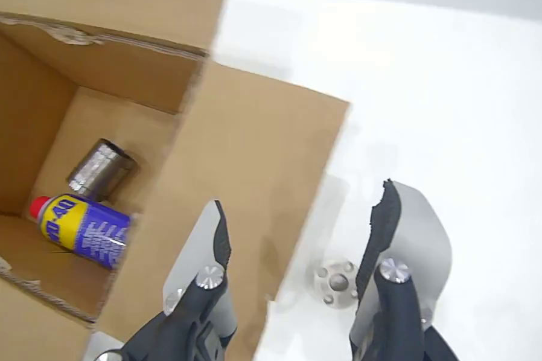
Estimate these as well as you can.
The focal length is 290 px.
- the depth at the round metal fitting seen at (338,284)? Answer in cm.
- 33.2 centimetres
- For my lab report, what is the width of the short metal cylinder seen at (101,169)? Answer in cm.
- 5.4 centimetres
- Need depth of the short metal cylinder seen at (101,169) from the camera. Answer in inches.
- 14.2 inches
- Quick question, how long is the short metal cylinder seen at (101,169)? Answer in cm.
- 7.8 centimetres
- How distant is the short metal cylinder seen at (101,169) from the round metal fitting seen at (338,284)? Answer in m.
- 0.324 metres
